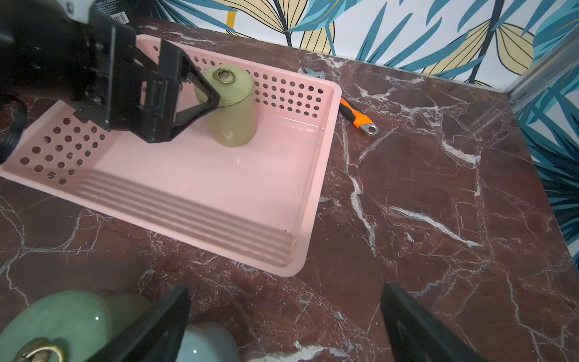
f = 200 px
How far off is the green canister at (232, 122) from the fingertips in each gripper direction? Report lengths in mm. Leave out the unit. Count right and up and forward as positive. -> [-77, 24, 230]
left or right for the pink basket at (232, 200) -> left
How far is it, along the gripper's heading, from the fingertips to the pink basket? Report lengths in mm. Leave out the unit. -> 187
